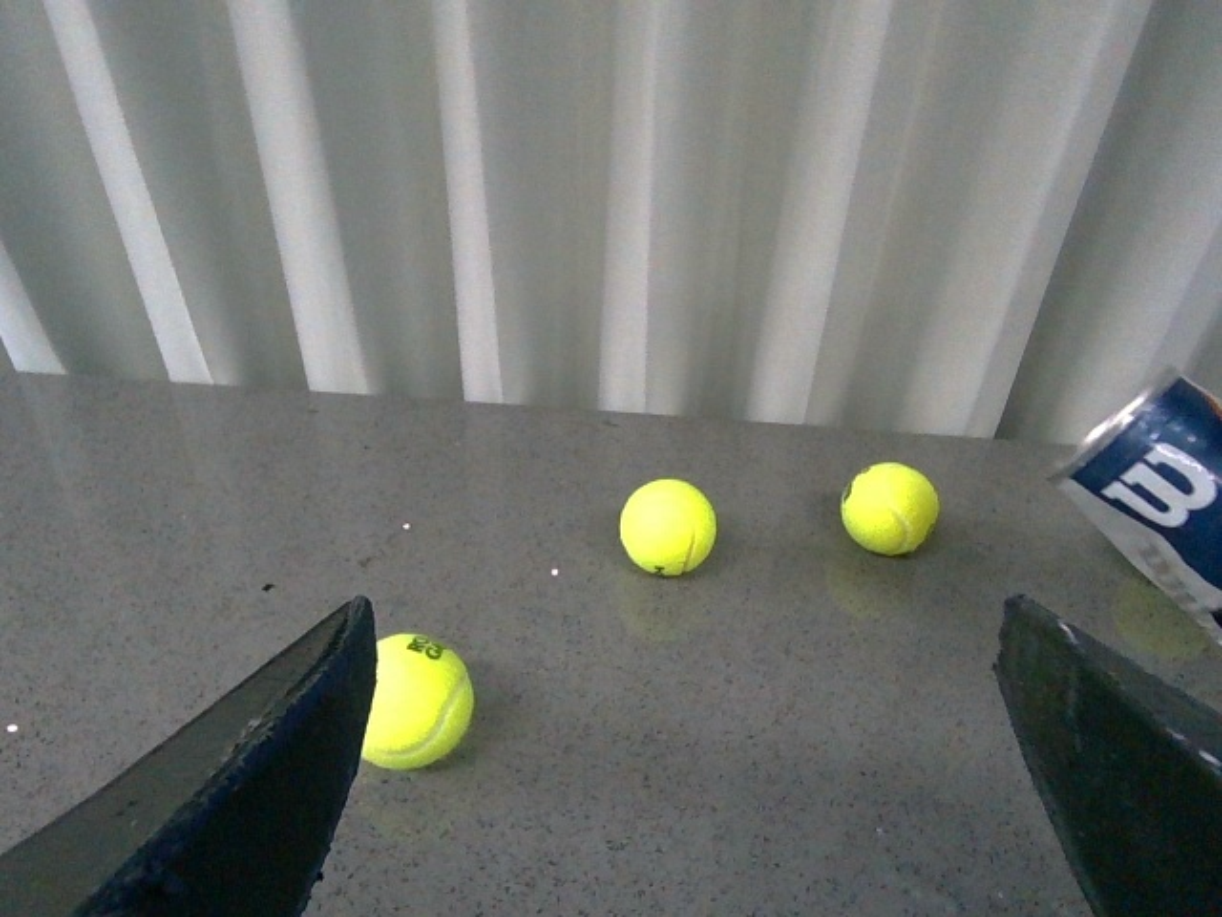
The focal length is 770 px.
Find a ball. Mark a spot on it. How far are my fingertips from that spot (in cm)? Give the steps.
Where the fingertips would meet: pixel (676, 630), depth ≈ 10.2 cm
Ball: pixel (422, 705), depth ≈ 36.7 cm
Forward = object depth − fingertip depth = 36.7 − 10.2 = 26.5 cm
Right of the fingertips ≈ -9.9 cm
Down from the fingertips ≈ 9.2 cm
Distance = √(forward² + right² + down²) = √(26.5² + (-9.9)² + 9.2²) = 29.7 cm
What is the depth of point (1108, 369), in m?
0.697
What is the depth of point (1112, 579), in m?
0.564
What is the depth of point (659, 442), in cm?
70.7
